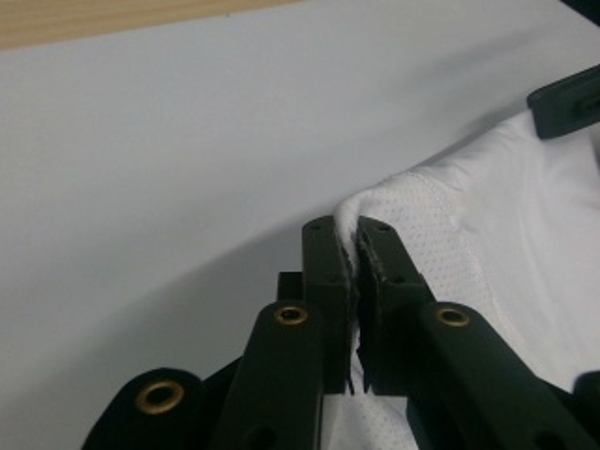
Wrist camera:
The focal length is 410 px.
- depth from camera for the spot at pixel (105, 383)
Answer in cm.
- ~12.3 cm
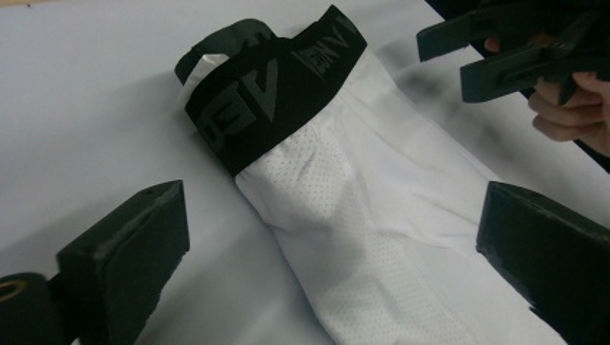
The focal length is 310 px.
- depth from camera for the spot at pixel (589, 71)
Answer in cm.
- ~17.9 cm
